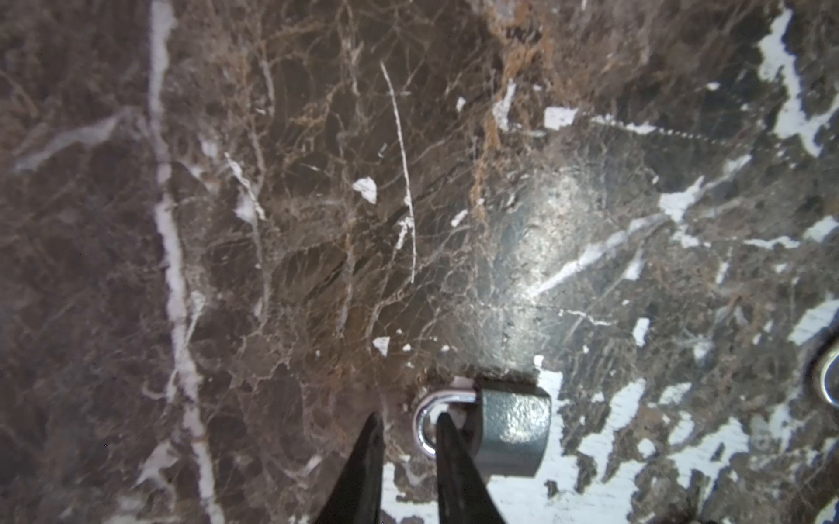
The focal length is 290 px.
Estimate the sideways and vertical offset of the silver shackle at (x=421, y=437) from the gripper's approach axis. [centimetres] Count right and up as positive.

[+0.6, -2.1]

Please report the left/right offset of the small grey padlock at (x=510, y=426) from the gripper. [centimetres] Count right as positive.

+3.9

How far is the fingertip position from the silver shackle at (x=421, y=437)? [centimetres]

2.6

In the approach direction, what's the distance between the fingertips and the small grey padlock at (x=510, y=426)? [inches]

0.4

